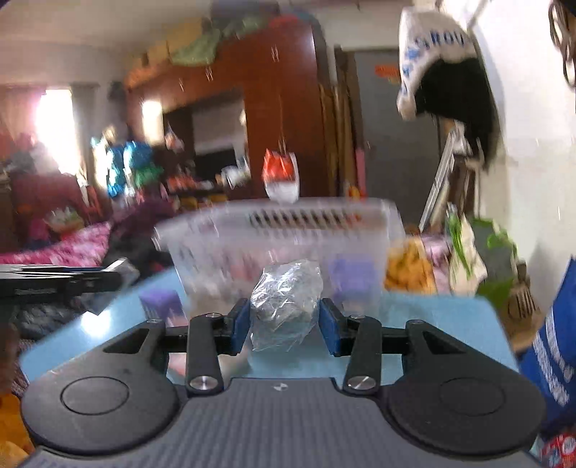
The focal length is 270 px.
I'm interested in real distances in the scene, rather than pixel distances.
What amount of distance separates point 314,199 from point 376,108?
1.11m

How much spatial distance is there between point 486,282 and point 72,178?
3713 mm

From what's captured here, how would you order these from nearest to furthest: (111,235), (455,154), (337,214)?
(337,214) → (455,154) → (111,235)

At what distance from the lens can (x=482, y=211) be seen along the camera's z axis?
1143 millimetres

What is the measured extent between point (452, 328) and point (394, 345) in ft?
0.83

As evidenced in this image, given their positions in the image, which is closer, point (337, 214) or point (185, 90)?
point (337, 214)

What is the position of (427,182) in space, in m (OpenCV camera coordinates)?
(1.384, -0.567, 2.304)

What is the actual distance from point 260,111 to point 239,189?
82.6cm

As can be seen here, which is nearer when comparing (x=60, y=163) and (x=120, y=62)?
(x=60, y=163)

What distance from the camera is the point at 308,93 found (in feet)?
7.14

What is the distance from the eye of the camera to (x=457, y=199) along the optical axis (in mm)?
1397

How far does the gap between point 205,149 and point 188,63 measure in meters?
1.17

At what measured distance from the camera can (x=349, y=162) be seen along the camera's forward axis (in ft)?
8.37

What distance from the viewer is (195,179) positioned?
3032 mm

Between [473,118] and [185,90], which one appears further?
[185,90]

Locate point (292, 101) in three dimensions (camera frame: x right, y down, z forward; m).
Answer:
(0.066, -1.288, 2.251)

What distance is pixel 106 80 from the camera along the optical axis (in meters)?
2.82

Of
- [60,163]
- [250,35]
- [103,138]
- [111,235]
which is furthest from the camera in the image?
[103,138]

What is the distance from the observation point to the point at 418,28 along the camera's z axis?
822 mm

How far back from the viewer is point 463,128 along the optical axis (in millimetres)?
942

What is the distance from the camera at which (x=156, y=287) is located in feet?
1.51

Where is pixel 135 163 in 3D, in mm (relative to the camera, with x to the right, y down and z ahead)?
(-1763, -920, 2733)

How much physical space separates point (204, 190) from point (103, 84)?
2513mm
